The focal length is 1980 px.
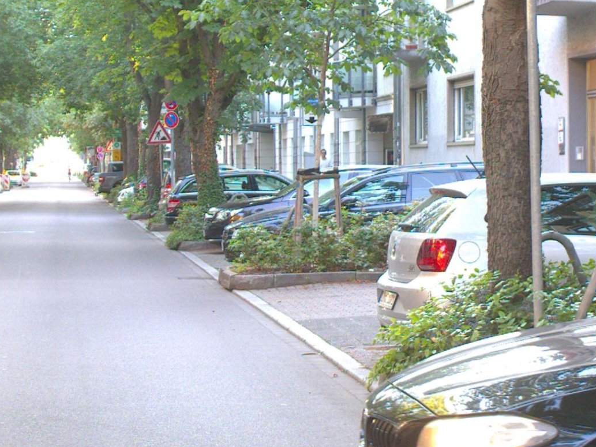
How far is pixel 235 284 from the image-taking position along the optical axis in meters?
27.0

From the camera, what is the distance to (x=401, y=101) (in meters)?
54.6

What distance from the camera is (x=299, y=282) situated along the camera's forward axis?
25.0m

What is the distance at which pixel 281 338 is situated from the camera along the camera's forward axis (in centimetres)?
1841

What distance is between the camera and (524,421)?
657 cm

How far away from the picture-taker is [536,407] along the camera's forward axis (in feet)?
21.8

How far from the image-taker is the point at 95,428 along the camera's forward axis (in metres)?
11.9

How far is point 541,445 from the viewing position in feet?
21.6

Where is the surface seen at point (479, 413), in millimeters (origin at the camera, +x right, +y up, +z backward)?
(617, -642, -6720)

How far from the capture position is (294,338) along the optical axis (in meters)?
18.4
